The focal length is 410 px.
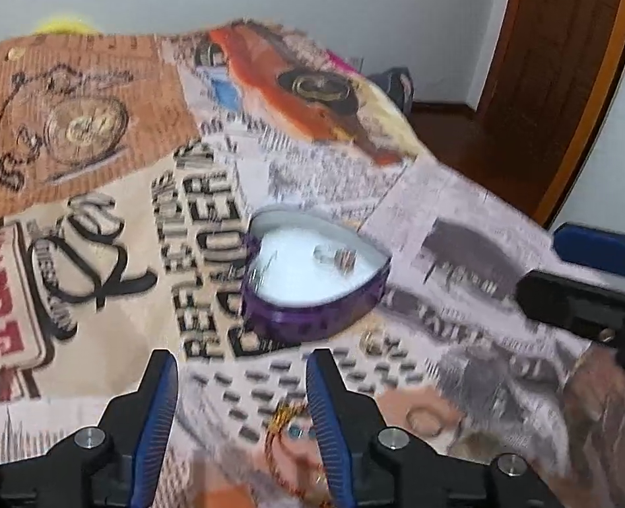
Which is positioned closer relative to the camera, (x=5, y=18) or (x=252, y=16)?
(x=5, y=18)

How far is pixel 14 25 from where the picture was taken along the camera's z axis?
919 millimetres

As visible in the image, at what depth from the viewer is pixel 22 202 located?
414 mm

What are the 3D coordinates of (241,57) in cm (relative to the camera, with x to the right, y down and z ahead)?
(-12.8, -38.9, 72.5)

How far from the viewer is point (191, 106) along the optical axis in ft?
1.723

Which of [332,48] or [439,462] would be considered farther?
[332,48]

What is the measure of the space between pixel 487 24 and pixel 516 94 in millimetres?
428

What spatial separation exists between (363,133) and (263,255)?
1.561ft

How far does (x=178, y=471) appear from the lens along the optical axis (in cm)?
16.1

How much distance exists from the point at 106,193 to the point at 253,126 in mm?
223

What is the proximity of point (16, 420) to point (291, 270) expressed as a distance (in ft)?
0.630

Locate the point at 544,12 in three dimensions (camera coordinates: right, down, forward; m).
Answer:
(1.183, -1.140, 1.476)

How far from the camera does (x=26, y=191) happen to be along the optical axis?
1.380ft

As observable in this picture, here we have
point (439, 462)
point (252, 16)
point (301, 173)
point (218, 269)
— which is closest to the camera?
point (439, 462)

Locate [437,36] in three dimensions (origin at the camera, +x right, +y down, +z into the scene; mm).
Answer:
(669, -1071, 1763)

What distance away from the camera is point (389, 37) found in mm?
1664

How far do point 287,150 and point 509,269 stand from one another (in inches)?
9.64

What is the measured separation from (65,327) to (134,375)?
7.1cm

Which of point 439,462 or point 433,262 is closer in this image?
point 439,462

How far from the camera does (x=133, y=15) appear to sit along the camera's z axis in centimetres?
113.1

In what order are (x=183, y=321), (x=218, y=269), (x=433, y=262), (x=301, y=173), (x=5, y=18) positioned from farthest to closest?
(x=5, y=18) > (x=301, y=173) > (x=433, y=262) > (x=218, y=269) > (x=183, y=321)

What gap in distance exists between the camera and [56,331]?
229mm

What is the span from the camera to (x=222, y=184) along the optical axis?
1.128 ft
